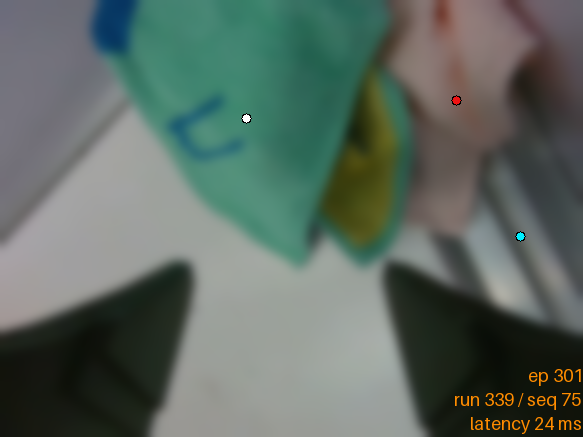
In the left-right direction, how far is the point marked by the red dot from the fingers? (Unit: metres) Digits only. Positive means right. 0.077
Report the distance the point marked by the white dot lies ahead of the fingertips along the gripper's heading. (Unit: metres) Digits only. 0.060
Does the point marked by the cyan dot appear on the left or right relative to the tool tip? right
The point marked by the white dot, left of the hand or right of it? left
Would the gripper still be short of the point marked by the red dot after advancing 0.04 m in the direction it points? Yep
